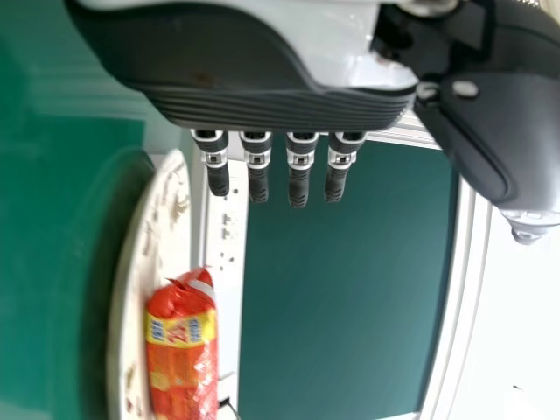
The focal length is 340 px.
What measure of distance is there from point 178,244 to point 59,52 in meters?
0.273

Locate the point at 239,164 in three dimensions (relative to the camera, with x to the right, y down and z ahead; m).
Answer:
(-0.074, -0.058, 0.533)

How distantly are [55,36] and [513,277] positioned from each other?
93.1cm

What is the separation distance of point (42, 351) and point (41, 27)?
0.093 meters

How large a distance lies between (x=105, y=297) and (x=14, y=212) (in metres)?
0.088

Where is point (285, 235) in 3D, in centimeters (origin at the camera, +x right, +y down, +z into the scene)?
(-0.2, 6.1, 59.5)

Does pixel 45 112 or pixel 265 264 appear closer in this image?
pixel 45 112

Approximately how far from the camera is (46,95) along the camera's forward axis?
0.078 meters

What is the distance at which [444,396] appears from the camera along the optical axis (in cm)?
71.2

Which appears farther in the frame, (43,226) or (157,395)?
(157,395)

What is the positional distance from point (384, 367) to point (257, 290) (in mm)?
326

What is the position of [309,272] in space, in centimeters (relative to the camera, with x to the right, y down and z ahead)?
(4.0, 12.8, 60.6)

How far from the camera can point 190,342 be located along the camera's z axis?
0.688 ft

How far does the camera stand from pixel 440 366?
0.688 meters

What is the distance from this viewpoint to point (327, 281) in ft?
2.016

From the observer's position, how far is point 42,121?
78 millimetres

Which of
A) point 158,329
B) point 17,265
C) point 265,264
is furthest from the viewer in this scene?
point 265,264

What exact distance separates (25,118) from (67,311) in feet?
0.229

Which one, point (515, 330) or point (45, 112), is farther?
point (515, 330)

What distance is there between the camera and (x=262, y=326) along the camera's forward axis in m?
0.588

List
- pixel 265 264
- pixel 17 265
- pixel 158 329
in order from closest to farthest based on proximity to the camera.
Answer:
pixel 17 265 → pixel 158 329 → pixel 265 264

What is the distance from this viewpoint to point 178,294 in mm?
217

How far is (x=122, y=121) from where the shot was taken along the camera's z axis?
0.503ft
